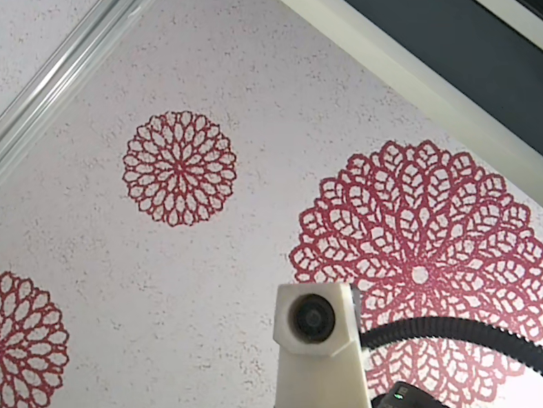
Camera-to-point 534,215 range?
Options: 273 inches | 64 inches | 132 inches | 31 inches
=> 31 inches
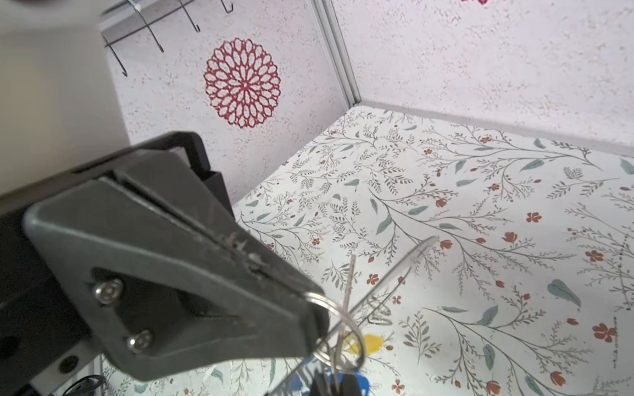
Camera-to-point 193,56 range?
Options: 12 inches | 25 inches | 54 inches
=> 25 inches
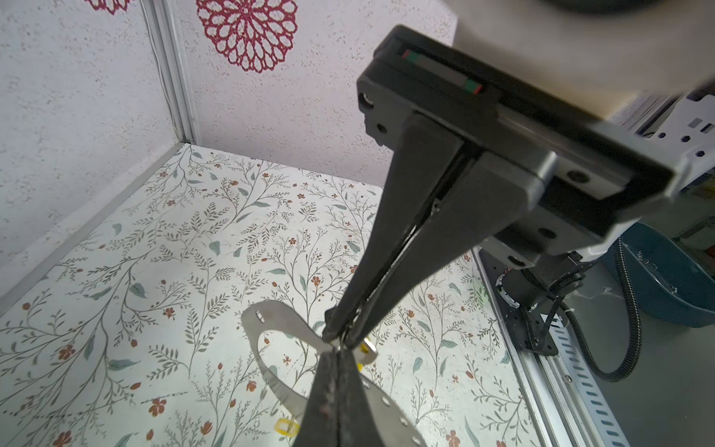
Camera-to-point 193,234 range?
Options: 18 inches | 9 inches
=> 18 inches
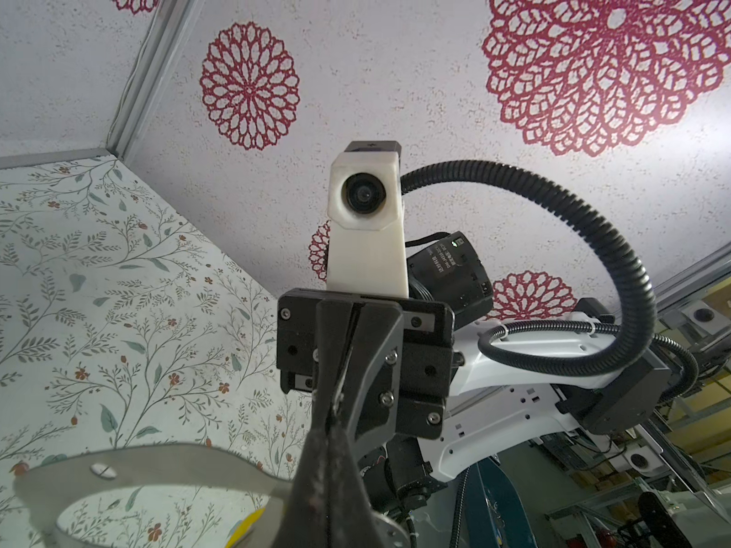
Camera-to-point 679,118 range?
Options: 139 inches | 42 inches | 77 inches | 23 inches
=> 23 inches
